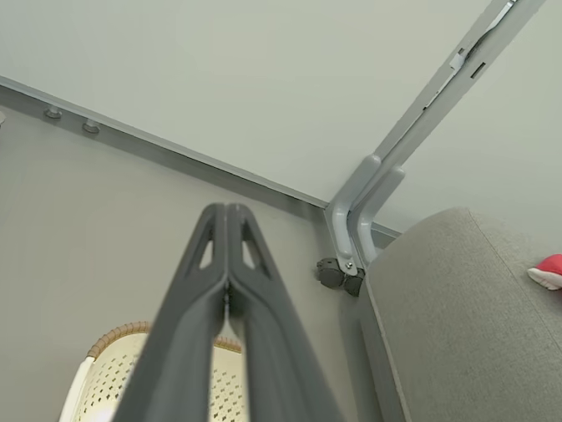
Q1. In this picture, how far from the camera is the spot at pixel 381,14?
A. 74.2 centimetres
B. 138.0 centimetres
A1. A. 74.2 centimetres

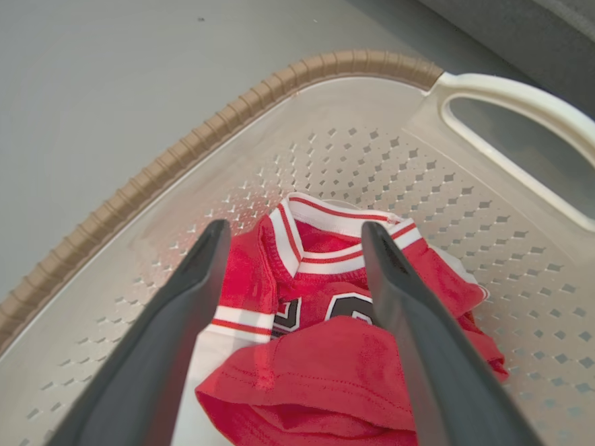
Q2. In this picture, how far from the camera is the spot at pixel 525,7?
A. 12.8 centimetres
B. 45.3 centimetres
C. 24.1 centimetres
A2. C. 24.1 centimetres

